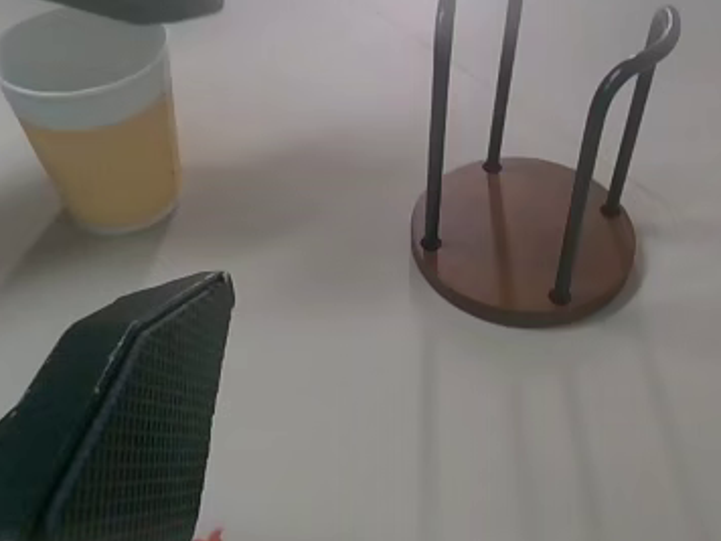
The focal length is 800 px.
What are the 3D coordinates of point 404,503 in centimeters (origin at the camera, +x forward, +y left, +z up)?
(29.1, -1.6, -8.3)

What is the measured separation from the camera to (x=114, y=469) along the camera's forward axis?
0.233 feet

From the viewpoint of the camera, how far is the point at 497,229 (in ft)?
1.22

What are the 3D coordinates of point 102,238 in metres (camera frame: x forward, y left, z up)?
(0.389, 0.121, 0.016)

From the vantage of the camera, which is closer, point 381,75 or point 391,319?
point 391,319

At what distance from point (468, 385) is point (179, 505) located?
249mm

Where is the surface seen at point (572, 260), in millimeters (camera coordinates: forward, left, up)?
(329, -89, 4)

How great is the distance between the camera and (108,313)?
0.276ft

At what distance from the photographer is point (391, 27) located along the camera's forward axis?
1.722 feet

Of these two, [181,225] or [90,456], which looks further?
[181,225]

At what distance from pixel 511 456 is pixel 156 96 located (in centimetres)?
21.0

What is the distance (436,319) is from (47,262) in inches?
7.13

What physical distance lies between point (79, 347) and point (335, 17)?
0.49 meters

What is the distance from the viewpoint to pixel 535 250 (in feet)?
1.19

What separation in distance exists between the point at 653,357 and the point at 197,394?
280 millimetres

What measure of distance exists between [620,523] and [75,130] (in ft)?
0.87

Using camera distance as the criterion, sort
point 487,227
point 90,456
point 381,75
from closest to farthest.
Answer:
point 90,456 → point 487,227 → point 381,75

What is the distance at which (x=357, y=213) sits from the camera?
1.288 ft

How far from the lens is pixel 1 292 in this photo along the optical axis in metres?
0.37

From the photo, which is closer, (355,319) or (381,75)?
(355,319)

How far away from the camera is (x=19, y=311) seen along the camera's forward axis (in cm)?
36.3

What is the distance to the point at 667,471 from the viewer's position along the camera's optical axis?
29.5 cm

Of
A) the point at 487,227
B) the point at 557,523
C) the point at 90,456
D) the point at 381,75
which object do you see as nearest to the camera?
the point at 90,456
